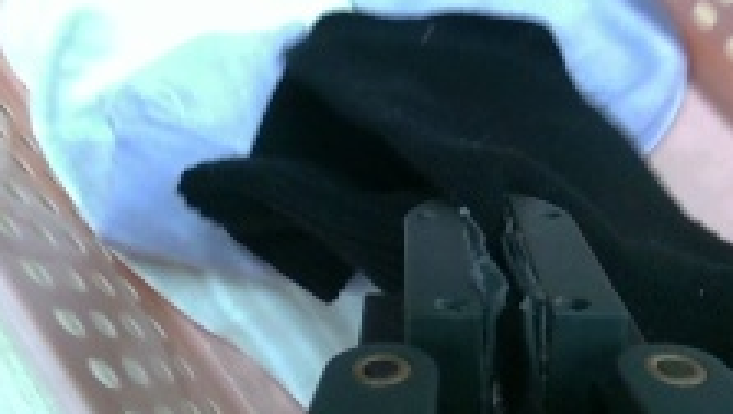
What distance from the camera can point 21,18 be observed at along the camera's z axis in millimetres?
246

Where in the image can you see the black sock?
(514, 116)

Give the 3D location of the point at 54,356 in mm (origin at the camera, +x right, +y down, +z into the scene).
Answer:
(-65, 31, 154)

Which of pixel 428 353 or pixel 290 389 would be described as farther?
pixel 290 389

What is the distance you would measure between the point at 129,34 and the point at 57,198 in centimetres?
6.1

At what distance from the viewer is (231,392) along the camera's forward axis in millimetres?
230

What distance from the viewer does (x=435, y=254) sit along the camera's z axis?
93 mm

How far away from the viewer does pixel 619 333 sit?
2.96 inches

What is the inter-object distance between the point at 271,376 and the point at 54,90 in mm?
112

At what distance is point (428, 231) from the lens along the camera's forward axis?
0.339 ft

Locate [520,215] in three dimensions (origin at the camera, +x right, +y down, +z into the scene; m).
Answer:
(0.024, 0.001, 0.108)

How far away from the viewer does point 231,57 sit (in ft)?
0.803

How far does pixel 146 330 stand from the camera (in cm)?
21.2

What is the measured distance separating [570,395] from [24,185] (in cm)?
17.9

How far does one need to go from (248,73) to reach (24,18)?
0.252 feet

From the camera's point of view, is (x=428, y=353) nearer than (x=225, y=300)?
Yes

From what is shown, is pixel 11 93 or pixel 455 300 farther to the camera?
pixel 11 93

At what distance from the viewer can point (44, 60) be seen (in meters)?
0.228

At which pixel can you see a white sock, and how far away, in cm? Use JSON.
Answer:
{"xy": [133, 31], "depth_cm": 24.7}
